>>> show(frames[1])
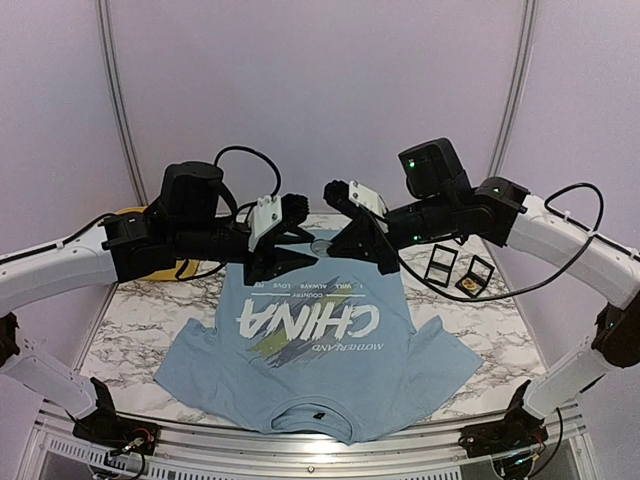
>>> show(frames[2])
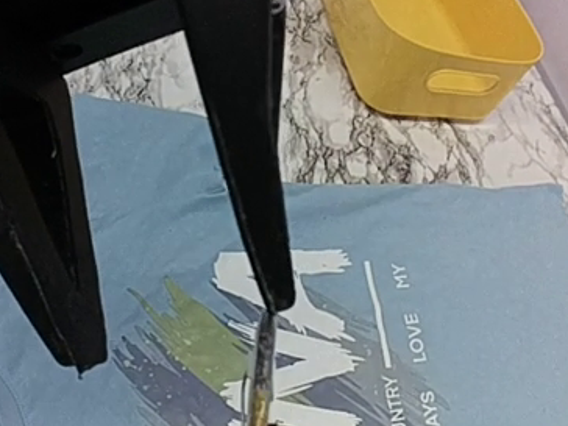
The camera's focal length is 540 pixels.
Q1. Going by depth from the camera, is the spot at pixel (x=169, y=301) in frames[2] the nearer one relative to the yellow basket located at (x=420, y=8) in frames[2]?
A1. Yep.

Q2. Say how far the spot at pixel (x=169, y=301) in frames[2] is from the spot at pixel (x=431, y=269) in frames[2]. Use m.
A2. 0.238 meters.

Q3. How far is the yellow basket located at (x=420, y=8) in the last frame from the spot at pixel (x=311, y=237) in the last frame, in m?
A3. 0.421 meters.

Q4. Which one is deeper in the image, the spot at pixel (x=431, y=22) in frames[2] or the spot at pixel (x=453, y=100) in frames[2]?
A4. The spot at pixel (x=431, y=22) in frames[2].

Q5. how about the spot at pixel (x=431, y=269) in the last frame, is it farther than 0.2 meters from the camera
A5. Yep.

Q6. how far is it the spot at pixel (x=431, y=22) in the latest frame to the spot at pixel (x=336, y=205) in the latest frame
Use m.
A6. 0.355 meters.

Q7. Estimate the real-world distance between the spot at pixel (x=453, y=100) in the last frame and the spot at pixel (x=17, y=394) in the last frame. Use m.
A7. 0.501 meters.

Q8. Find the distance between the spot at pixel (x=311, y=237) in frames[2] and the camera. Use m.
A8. 0.471 meters.

